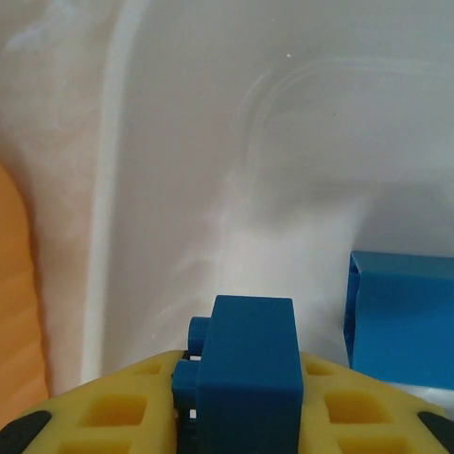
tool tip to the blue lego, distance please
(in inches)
roughly 1 inch

